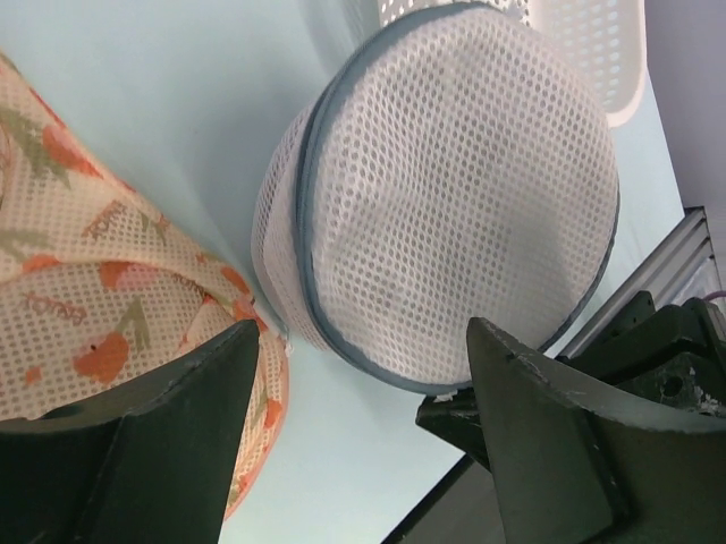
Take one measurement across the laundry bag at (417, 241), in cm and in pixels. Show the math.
True span: about 15.5 cm
Endpoints: (338, 353), (556, 48)
Span in pixels = sqrt((556 - 338)^2 + (353 - 48)^2) = 375 px
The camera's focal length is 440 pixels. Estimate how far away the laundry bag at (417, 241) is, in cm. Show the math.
Distance = focal length * true span / span in pixels = 440 * 15.5 / 375 = 18.2 cm
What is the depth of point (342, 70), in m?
0.15
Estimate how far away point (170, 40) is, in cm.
24.2
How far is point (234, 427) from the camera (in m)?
0.12
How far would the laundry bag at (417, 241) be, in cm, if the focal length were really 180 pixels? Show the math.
Distance = focal length * true span / span in pixels = 180 * 15.5 / 375 = 7.4 cm
